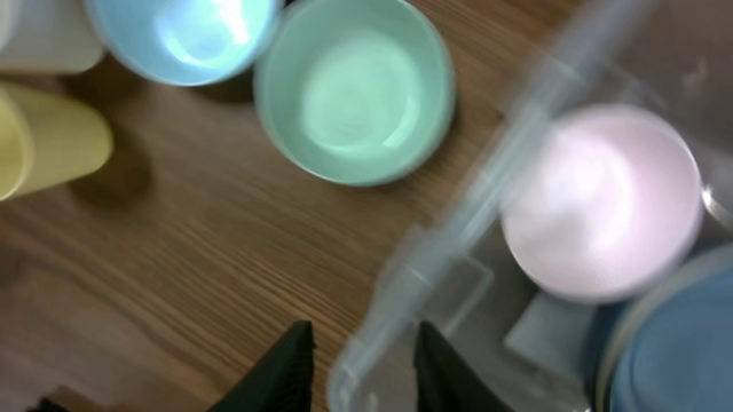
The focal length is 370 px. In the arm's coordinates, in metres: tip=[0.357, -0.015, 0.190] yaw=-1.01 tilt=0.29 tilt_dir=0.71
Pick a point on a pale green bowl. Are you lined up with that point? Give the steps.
Pale green bowl: at (355, 87)
Spot straight below the gripper: (377, 206)
Error right in the picture: about -0.018 m
Error up in the picture: about 0.090 m
Picture right, in the arm's axes = (cos(yaw), sin(yaw)) = (cos(-1.01), sin(-1.01)) = (0.532, -0.847)
Picture up, in the arm's axes = (-sin(yaw), cos(yaw)) = (0.847, 0.532)
Move = error right * picture right + error up * picture up = -0.018 * (0.532, -0.847) + 0.090 * (0.847, 0.532) = (0.067, 0.063) m
Target = tip + move = (0.357, -0.015) + (0.067, 0.063) = (0.424, 0.048) m
Length of the move = sqrt(0.067^2 + 0.063^2) = 0.092 m
Lined up (within 0.02 m)? 0.092 >= 0.02, so no
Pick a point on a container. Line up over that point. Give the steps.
Container: at (655, 64)
Spot straight below the gripper: (377, 206)
Error right in the picture: about 0.195 m
Error up in the picture: about 0.105 m
Picture right, in the arm's axes = (cos(yaw), sin(yaw)) = (cos(-1.01), sin(-1.01)) = (0.532, -0.847)
Picture up, in the arm's axes = (-sin(yaw), cos(yaw)) = (0.847, 0.532)
Move = error right * picture right + error up * picture up = 0.195 * (0.532, -0.847) + 0.105 * (0.847, 0.532) = (0.193, -0.109) m
Target = tip + move = (0.357, -0.015) + (0.193, -0.109) = (0.550, -0.124) m
Length of the move = sqrt(0.193^2 + (-0.109)^2) = 0.222 m
Lined up before moving (within 0.02 m)? 0.222 >= 0.02, so no
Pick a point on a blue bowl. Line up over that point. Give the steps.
Blue bowl: at (187, 41)
Spot straight below the gripper: (377, 206)
Error right in the picture: about -0.144 m
Error up in the picture: about 0.124 m
Picture right, in the arm's axes = (cos(yaw), sin(yaw)) = (cos(-1.01), sin(-1.01)) = (0.532, -0.847)
Picture up, in the arm's axes = (-sin(yaw), cos(yaw)) = (0.847, 0.532)
Move = error right * picture right + error up * picture up = -0.144 * (0.532, -0.847) + 0.124 * (0.847, 0.532) = (0.028, 0.188) m
Target = tip + move = (0.357, -0.015) + (0.028, 0.188) = (0.385, 0.173) m
Length of the move = sqrt(0.028^2 + 0.188^2) = 0.190 m
Lined up before moving (within 0.02 m)? 0.190 >= 0.02, so no
